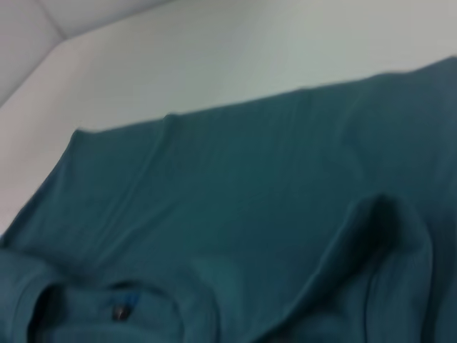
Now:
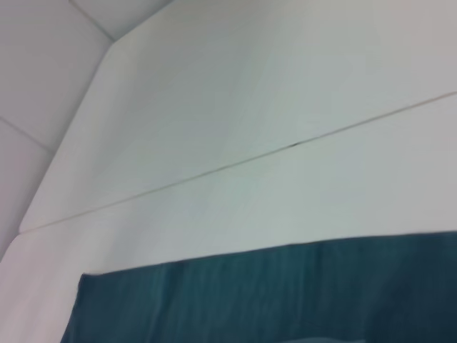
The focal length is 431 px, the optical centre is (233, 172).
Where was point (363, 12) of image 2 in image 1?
[348, 58]
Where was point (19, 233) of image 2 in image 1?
out of view
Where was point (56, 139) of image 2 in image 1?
out of view
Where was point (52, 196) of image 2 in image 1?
out of view
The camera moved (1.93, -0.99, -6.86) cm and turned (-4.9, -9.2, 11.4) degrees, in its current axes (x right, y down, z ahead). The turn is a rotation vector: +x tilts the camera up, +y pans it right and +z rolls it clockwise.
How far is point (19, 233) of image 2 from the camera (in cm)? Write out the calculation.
Same point in image 1: out of view, so can't triangulate
Depth ≈ 93.4 cm
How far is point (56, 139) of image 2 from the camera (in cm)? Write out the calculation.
Same point in image 1: out of view, so can't triangulate
Depth ≈ 108.4 cm
